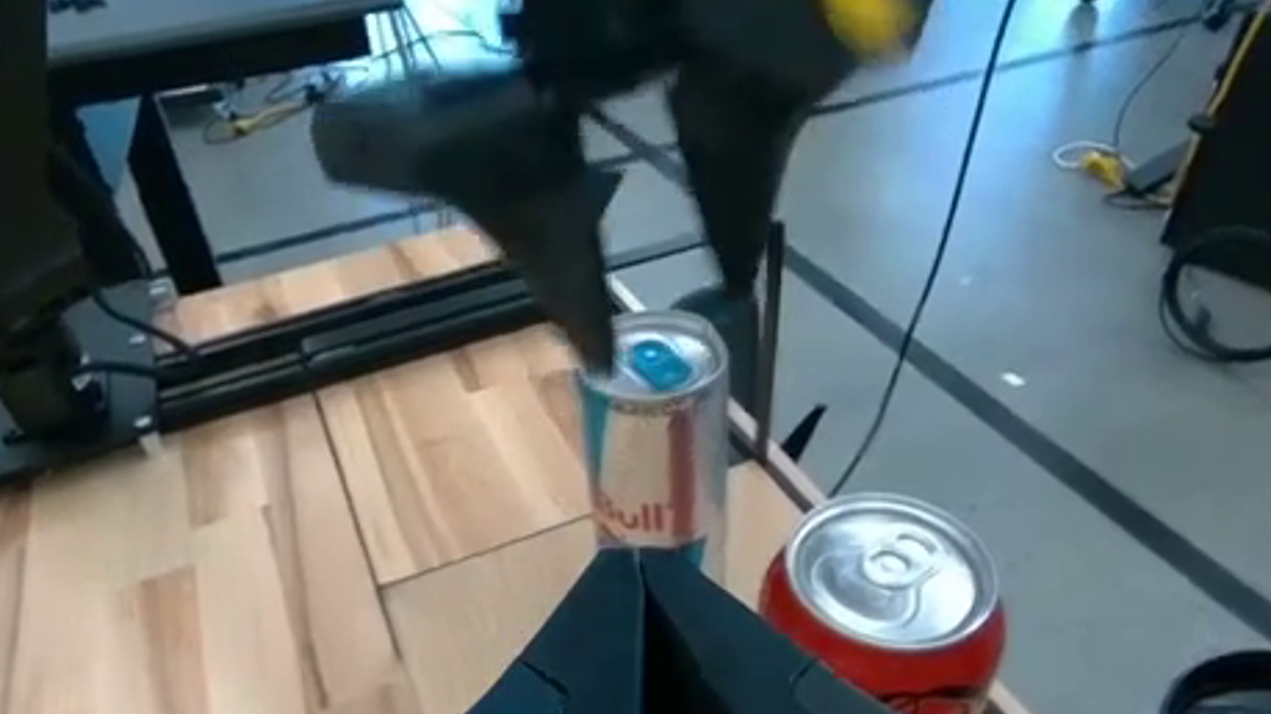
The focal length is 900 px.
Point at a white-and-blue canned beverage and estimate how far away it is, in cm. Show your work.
Position in the image: (652, 405)
Edge pixels: (585, 445), (726, 445)
Apparent span = 726 - 585 = 141 px
Physical span ≈ 4.9 cm
Distance = focal length × physical span / apparent span = 900 × 4.9 / 141 = 31.3 cm
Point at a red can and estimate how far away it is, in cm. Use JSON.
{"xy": [879, 593], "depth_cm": 23.4}
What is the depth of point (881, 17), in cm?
19.8
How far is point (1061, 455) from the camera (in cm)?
170.7
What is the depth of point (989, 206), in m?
2.510
